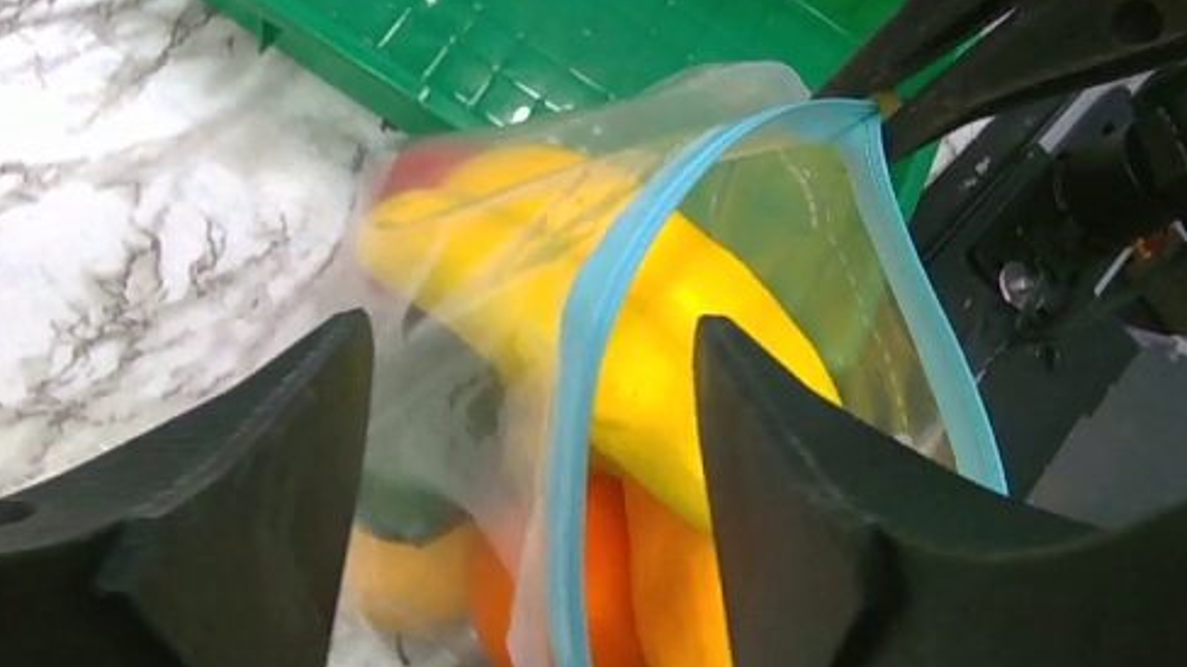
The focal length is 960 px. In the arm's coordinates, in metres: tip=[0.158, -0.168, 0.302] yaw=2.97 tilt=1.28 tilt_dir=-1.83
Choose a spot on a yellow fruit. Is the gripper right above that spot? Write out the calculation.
Yellow fruit: pixel (677, 590)
Going straight down, the gripper lands at: (355, 510)
Error right in the image ≈ 0.070 m
Error up in the image ≈ -0.035 m
Image right, in the arm's axes = (cos(yaw), sin(yaw)) = (cos(2.97), sin(2.97)) = (-0.985, 0.171)
Image up, in the arm's axes = (-sin(yaw), cos(yaw)) = (-0.171, -0.985)
Move = error right * image right + error up * image up = 0.070 * (-0.985, 0.171) + (-0.035) * (-0.171, -0.985) = (-0.063, 0.046) m
Goal = tip + move = (0.158, -0.168) + (-0.063, 0.046) = (0.095, -0.122) m
Length of the move = sqrt((-0.063)^2 + 0.046^2) = 0.078 m
Lined up (within 0.02 m)? 0.078 >= 0.02, so no
